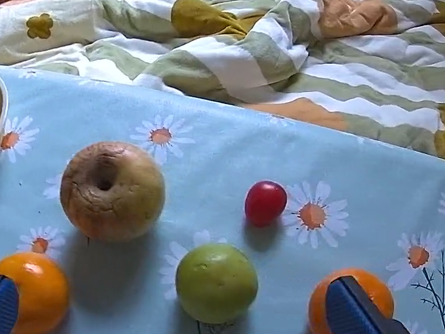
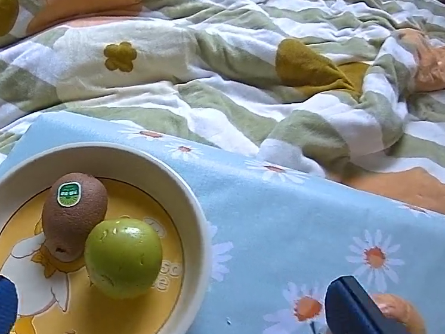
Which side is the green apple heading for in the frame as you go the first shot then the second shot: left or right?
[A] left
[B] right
A
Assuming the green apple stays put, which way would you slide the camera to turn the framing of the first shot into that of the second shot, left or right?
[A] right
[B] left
A
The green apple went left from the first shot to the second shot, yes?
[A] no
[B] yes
B
